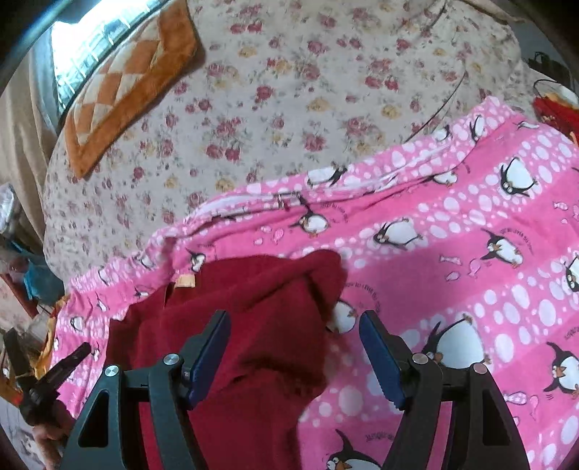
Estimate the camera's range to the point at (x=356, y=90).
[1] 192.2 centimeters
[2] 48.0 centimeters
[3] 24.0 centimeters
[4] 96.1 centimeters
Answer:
3
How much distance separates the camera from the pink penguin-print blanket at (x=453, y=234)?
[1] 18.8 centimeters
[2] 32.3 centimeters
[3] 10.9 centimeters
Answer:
1
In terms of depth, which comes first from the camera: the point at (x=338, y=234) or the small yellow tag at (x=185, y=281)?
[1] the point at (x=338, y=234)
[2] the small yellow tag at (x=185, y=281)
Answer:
1
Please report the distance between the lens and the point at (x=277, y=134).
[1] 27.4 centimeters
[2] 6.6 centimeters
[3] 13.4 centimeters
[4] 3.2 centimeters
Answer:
1
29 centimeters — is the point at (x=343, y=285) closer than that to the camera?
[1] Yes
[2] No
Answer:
1
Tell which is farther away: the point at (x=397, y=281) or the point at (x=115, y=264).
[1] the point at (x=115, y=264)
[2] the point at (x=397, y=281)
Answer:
1
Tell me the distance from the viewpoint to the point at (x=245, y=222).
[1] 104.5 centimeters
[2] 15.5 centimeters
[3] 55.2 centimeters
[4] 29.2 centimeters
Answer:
4
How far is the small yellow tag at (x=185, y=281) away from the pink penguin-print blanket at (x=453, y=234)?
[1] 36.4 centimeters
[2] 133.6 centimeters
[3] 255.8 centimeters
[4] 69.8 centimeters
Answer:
1
